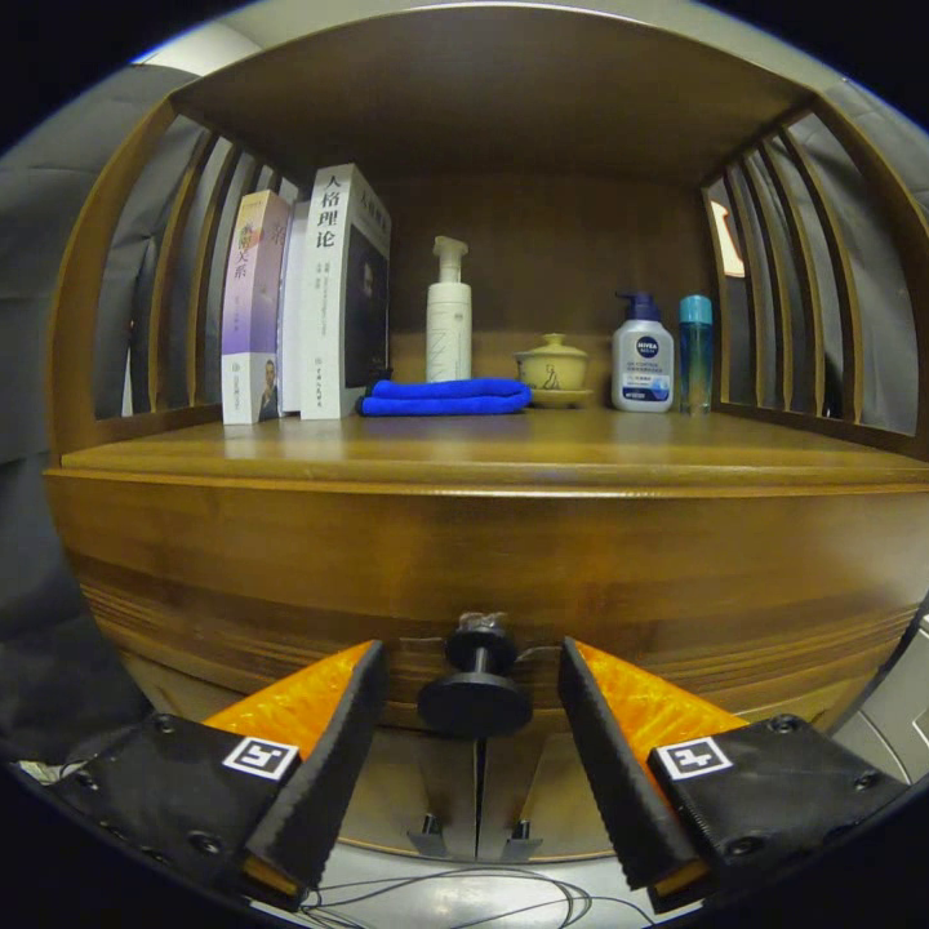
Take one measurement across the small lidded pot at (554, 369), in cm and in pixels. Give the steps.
True span ≈ 6.8 cm
Opposite edges: (518, 372), (588, 369)
Apparent span = sqrt((588 - 518)^2 + (372 - 369)^2) = 70 px
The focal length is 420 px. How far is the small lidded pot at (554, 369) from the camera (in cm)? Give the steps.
Distance = focal length * true span / apparent span = 420 * 6.8 / 70 = 40.8 cm
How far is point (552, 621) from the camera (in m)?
0.155
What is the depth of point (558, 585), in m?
0.151
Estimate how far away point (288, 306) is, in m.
0.300
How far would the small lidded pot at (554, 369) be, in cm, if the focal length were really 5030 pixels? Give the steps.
Distance = focal length * true span / apparent span = 5030 * 6.8 / 70 = 488.6 cm
